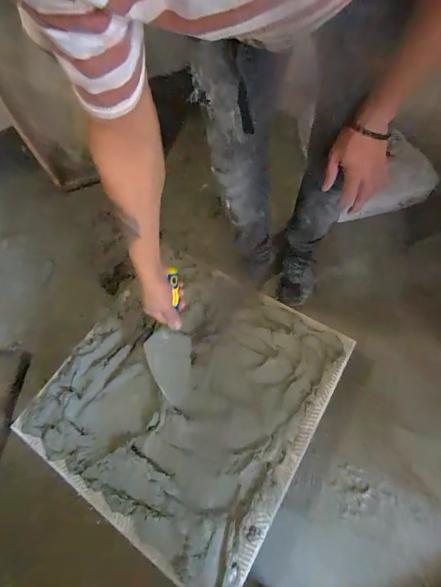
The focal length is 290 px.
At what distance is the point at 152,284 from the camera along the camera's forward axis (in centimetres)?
52.0

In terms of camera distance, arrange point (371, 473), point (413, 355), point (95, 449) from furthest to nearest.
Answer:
point (413, 355) > point (371, 473) > point (95, 449)

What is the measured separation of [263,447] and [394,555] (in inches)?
17.37

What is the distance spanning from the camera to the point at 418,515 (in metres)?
0.704

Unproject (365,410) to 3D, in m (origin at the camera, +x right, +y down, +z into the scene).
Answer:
(0.433, 0.349, 0.840)

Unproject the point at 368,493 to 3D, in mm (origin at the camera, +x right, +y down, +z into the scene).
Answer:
(386, 519, 733)

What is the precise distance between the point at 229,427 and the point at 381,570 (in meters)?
0.497

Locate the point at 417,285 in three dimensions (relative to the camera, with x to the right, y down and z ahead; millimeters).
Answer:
(676, -26, 966)

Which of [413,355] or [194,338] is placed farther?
[413,355]

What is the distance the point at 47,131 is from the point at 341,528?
1.588 metres

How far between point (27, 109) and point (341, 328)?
137.6cm

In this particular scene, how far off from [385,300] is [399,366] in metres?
0.227

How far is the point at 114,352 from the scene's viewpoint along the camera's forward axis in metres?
0.734

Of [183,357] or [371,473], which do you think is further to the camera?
[371,473]

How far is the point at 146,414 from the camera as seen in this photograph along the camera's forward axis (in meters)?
0.659

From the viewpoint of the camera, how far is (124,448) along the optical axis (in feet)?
2.078

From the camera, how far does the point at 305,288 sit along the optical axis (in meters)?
0.962

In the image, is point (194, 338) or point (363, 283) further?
point (363, 283)

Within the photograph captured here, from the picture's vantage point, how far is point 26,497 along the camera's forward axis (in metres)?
0.815

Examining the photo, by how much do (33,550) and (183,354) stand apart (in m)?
0.673

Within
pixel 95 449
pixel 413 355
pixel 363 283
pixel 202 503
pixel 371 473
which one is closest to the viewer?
pixel 202 503

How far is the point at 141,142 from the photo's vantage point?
37.8cm

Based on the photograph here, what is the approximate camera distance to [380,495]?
2.390ft
